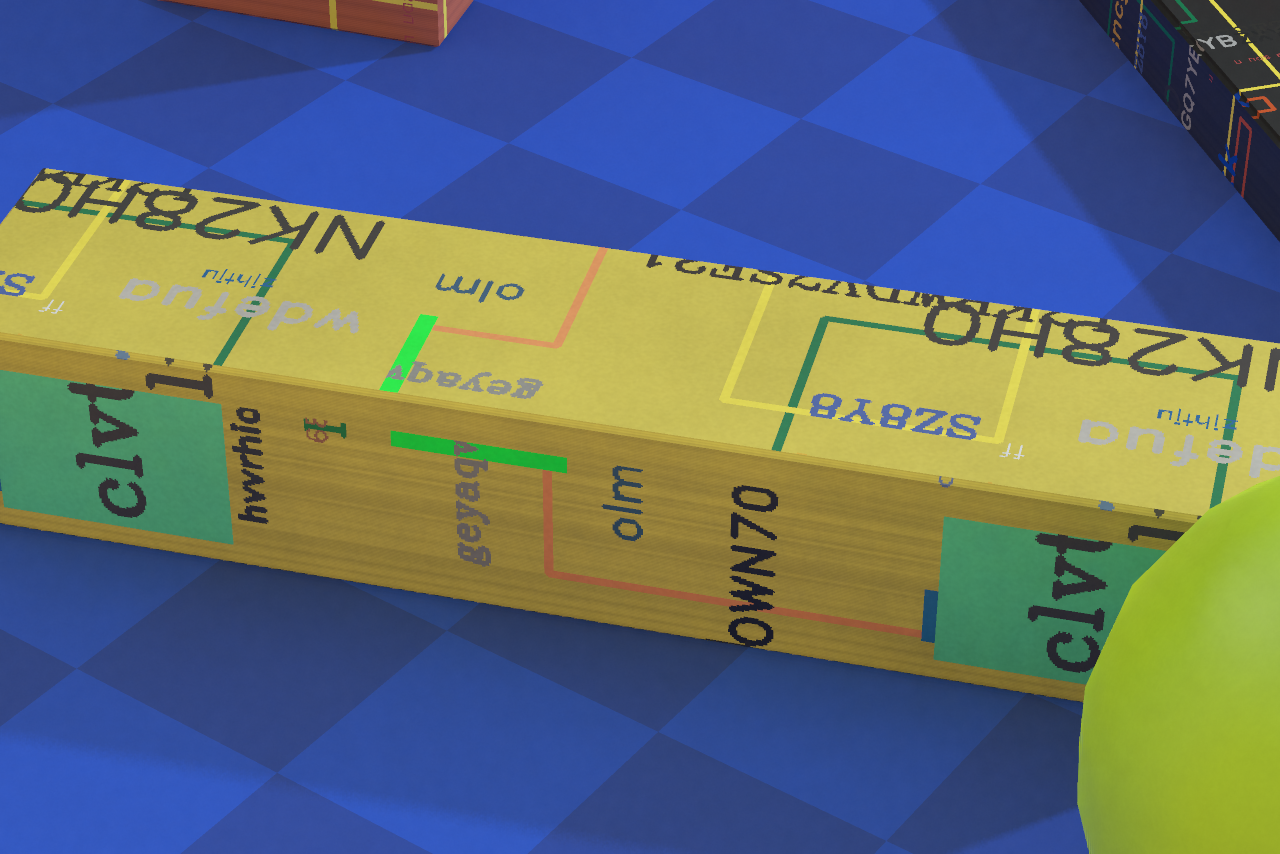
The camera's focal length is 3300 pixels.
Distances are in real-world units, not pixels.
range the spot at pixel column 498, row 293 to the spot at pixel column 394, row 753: 0.071 metres
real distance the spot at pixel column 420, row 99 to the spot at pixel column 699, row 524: 0.161 metres
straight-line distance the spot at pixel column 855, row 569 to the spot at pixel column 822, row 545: 0.006 metres
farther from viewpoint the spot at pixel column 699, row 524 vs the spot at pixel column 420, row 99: the spot at pixel column 420, row 99
